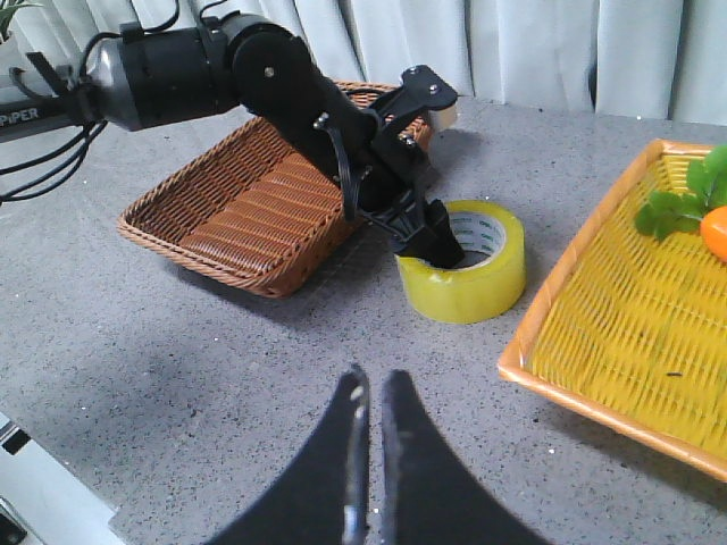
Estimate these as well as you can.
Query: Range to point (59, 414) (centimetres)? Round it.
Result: 50 cm
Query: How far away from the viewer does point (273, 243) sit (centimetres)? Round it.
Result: 60 cm
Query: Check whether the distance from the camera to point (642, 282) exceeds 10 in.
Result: yes
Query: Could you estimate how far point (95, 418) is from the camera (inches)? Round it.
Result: 19 in
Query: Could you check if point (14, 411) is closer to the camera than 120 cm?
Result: yes
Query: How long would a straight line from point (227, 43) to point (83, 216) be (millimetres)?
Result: 525 mm
